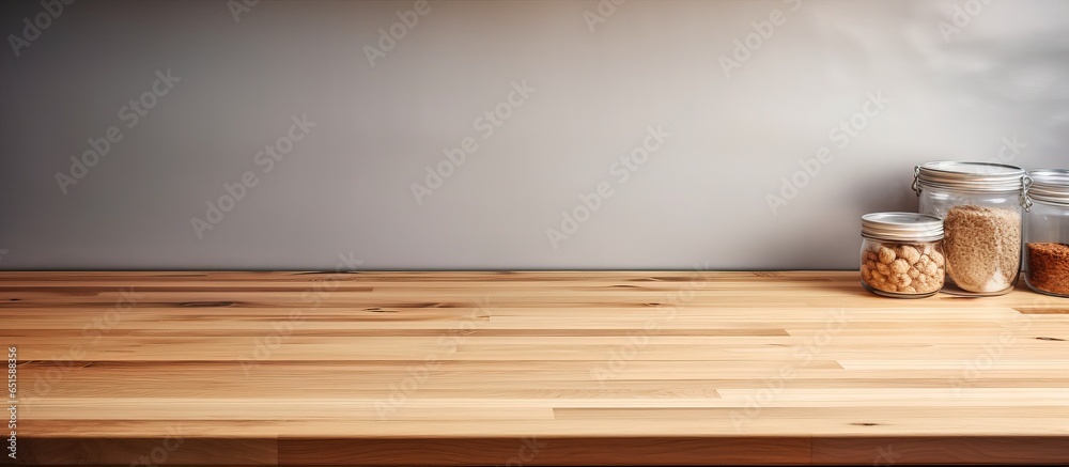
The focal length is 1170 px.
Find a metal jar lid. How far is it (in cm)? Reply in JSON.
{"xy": [969, 176], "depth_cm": 125.2}
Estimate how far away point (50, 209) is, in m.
1.357
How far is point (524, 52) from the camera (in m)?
1.334
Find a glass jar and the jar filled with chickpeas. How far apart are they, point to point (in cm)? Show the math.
Glass jar: pixel (976, 222), depth: about 124.3 cm
Jar filled with chickpeas: pixel (902, 254), depth: about 123.9 cm
Gap across the image: about 8.6 cm
Depth gap = 124.3 - 123.9 = 0.4 cm
Total distance = sqrt(gap across the image^2 + depth gap^2) = sqrt(8.6^2 + 0.4^2) = 8.6 cm
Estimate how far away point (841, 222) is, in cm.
137.8
